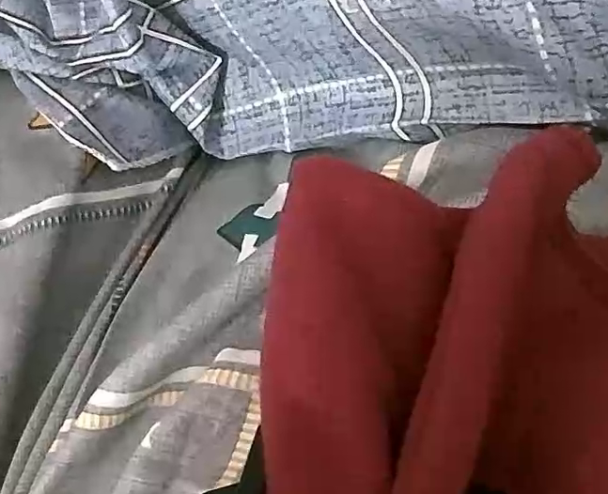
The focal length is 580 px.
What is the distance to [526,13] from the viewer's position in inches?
6.56

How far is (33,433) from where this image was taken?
0.252m

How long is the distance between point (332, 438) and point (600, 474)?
75 mm

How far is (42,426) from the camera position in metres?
0.253

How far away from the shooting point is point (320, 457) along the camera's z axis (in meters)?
0.095

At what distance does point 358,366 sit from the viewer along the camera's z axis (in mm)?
104

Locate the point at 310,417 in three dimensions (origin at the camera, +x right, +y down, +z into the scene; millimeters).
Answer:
(1, 30, 98)

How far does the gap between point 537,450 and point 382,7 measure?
15.2cm

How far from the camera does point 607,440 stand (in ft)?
0.401

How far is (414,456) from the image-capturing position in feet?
0.307

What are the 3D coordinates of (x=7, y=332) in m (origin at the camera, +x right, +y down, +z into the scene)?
(-0.171, 0.047, 0.296)

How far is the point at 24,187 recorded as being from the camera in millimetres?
347

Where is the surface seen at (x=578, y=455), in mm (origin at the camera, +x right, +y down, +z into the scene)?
(68, 52, 125)

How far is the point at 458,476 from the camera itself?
9.0 centimetres

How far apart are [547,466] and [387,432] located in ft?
0.187
